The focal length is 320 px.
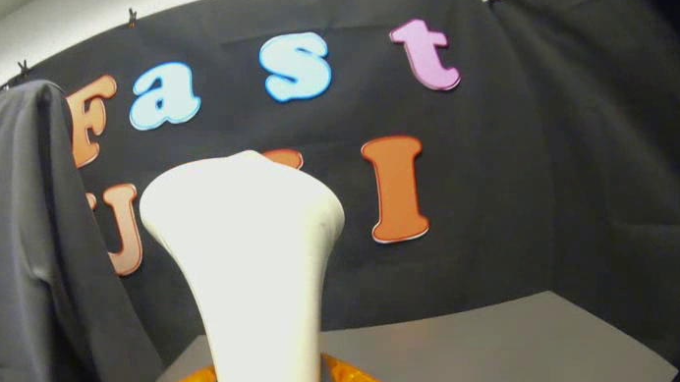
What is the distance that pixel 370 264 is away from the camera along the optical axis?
3.043 ft

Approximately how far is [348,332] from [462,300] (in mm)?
704

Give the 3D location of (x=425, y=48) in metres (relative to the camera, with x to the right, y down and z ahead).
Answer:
(0.299, -0.535, 0.939)

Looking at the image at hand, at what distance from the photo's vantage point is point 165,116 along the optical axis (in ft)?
2.761

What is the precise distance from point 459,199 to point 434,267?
0.808 ft

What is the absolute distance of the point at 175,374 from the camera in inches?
10.97

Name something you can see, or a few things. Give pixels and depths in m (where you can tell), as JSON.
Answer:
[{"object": "black cloth wall", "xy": [571, 187]}, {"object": "dark grey shirt", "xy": [5, 266], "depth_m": 0.164}, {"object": "white garment steamer", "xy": [255, 297]}]

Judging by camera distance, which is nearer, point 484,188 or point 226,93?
point 226,93

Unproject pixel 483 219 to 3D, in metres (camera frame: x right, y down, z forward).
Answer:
(0.459, 0.087, 0.946)

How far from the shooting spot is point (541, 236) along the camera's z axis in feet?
3.085

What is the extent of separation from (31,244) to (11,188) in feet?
0.259

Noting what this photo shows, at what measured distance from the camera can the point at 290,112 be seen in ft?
2.934

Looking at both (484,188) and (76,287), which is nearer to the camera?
(76,287)

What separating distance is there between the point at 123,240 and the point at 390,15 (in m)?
1.218

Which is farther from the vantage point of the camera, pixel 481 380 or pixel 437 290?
pixel 437 290

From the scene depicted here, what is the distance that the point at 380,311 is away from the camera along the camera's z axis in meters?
0.931

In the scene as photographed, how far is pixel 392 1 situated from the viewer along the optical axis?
94.7 centimetres

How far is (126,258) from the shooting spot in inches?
32.19
